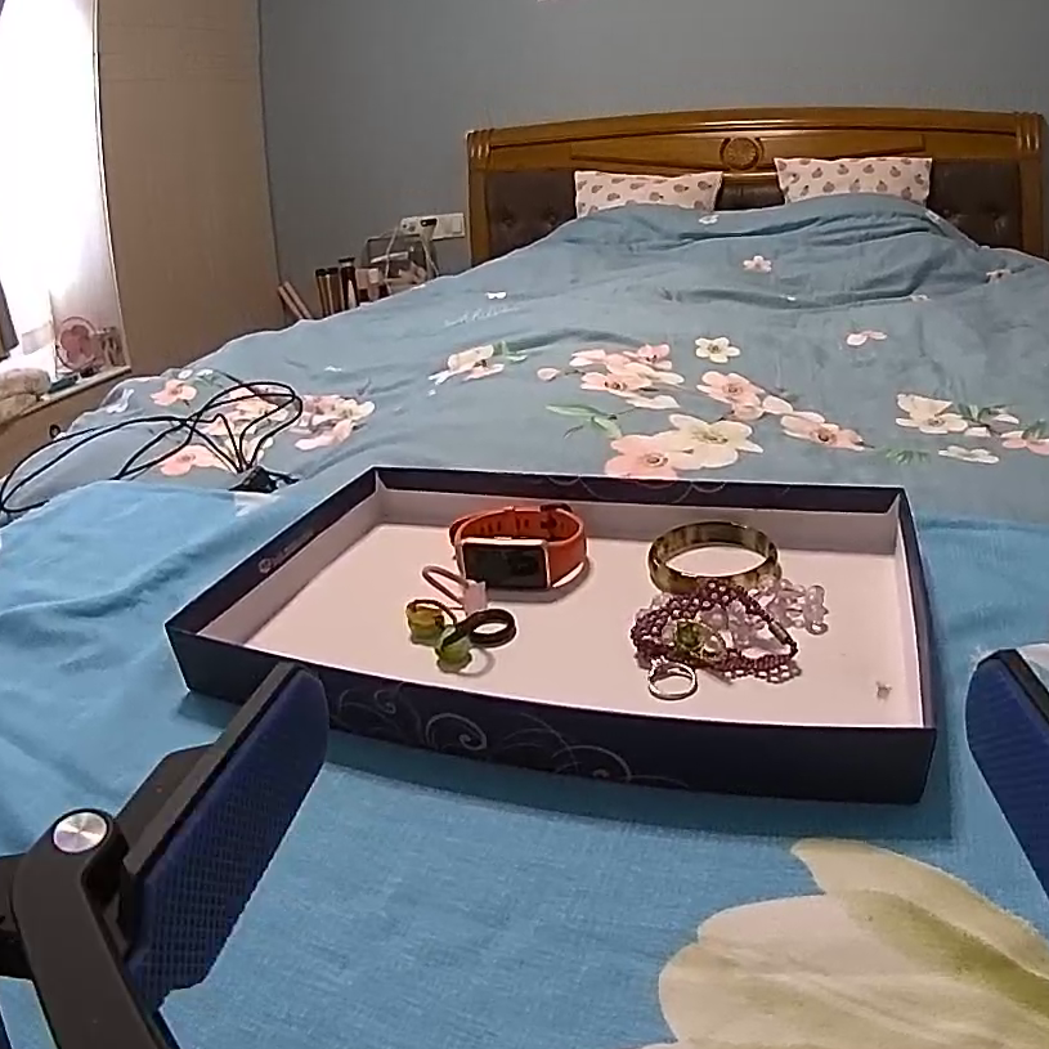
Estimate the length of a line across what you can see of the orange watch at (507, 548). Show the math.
True size ≈ 6.3 cm
Opposite edges: (453, 548), (586, 548)
Apparent size = 586 − 453 = 133 px
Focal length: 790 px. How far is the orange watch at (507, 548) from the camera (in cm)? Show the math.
Depth = focal length × true size / apparent size = 790 × 6.3 / 133 = 37.4 cm
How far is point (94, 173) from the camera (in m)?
1.985
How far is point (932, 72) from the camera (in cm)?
205.6
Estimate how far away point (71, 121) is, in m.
1.949
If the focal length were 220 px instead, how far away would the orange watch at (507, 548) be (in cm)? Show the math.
Depth = focal length × true size / apparent size = 220 × 6.3 / 133 = 10.4 cm
